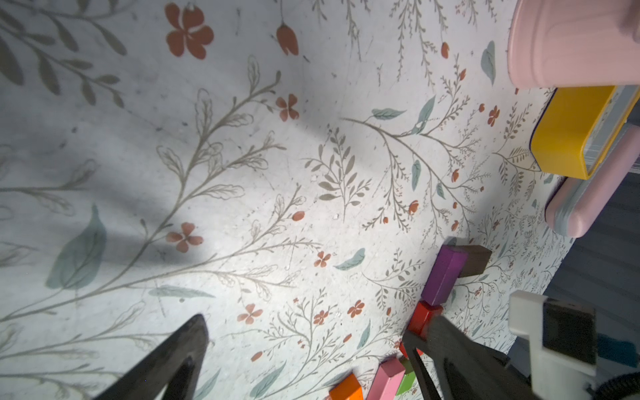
Input: Work out how much the end effector should move sideways and vertically to point at the orange block located at 350,384. Reply in plain English.
Output: Aiming the tool tip at the orange block located at 350,384 without moving forward requires 2.9 centimeters right and 15.6 centimeters down.
Input: fingers to the purple block located at 450,260 how far
Reply in plain English.
Output: Distance from the fingertips to the purple block located at 450,260: 17.9 centimeters.
Input: By how much should the gripper move forward to bring its tips level with the orange block located at 350,384? Reply in plain English.
Output: Only counting the approach direction, the orange block located at 350,384 is forward of the fingertip plane by 5.5 centimeters.
